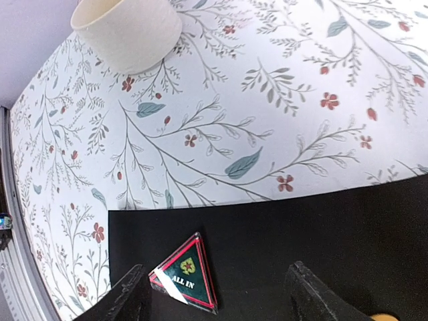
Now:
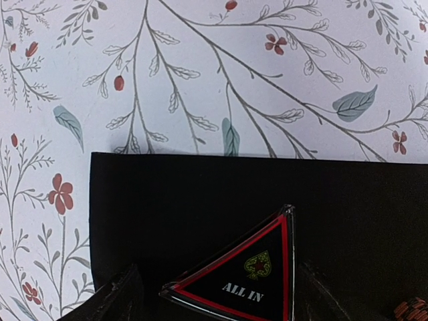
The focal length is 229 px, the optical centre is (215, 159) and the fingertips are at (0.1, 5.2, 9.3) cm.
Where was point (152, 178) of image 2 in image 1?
[135, 222]
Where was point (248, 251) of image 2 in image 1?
[181, 258]
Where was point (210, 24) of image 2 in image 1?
[157, 136]
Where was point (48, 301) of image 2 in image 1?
[91, 294]
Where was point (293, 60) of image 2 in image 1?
[200, 148]
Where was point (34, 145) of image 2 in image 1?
[83, 208]
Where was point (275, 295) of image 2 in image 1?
[200, 284]
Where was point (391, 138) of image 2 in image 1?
[276, 182]
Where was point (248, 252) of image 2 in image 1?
[181, 258]
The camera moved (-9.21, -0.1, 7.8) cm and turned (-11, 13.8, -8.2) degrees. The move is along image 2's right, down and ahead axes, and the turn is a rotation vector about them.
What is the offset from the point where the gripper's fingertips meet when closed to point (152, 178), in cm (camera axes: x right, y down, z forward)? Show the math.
Match in image 1: (135, 222)
Lens distortion: too large to triangulate
Depth ≈ 9.3 cm
Right of the camera = (x - centre x) * depth / focal length = (152 - 215) * 9.3 / 229 = -2.6 cm
Down from the camera = (y - centre y) * depth / focal length = (178 - 159) * 9.3 / 229 = 0.8 cm
From the fingertips = (right, down, depth) - fingertips = (-2.6, 0.8, 9.3) - (0.1, 5.2, 9.3) = (-2.7, -4.4, 0.0) cm
Between the fingers? no
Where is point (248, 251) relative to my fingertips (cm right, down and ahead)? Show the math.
Match in image 1: (181, 258)
Lens distortion: small
With the camera's turn undone = (181, 258) rotated by (11, -13.8, 8.2) degrees = (114, 205)
Shift in x = 114 - 248 = -134 px
Pixels from centre = 114 - 215 = -101 px
Depth = (focal length * move right - pixels from centre * move ahead) / shift = (229 * (-9.21) - (-101) * 7.8) / (-134) = (-2109.09 - (-787.8)) / (-134) = -1321.29 / (-134) = 9.9 cm
Right of the camera ≈ 1.5 cm
Down from the camera ≈ 4.2 cm
From the fingertips = (right, down, depth) - fingertips = (1.5, 4.2, 9.9) - (0.1, 5.2, 9.3) = (1.4, -1.0, 0.6) cm
Between the fingers? maybe
